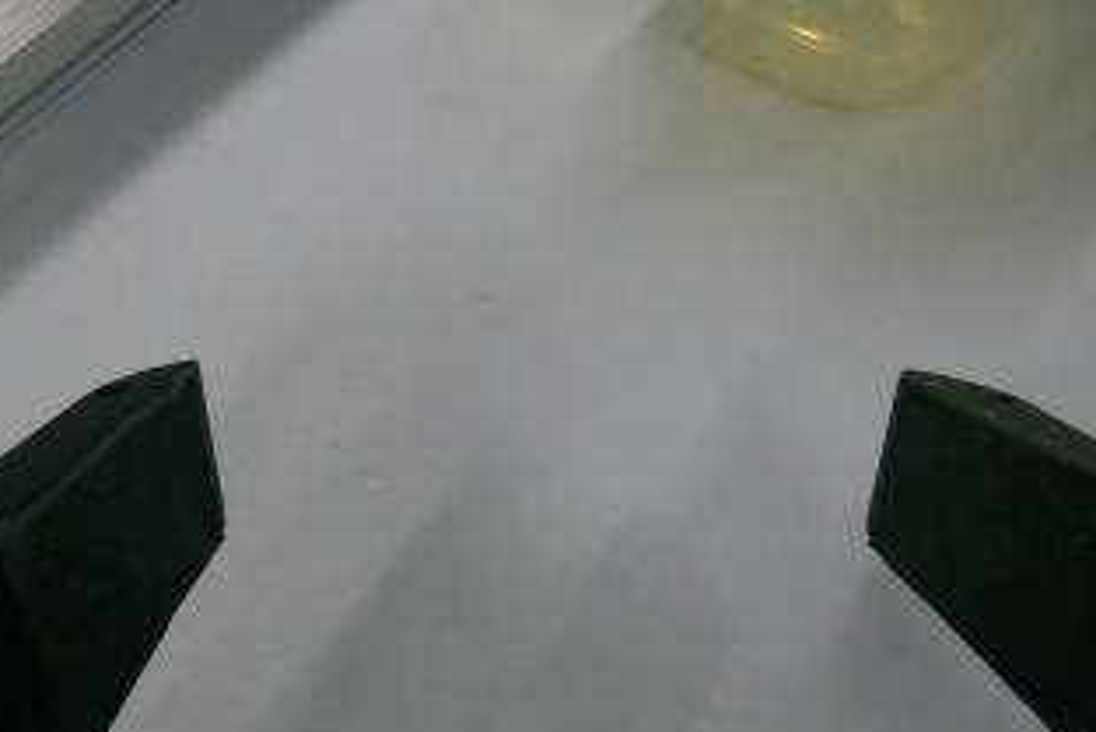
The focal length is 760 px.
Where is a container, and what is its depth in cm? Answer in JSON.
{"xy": [835, 36], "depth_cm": 17.2}
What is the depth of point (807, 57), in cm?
17.0
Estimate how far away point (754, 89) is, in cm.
16.9
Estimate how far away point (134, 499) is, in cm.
7.9
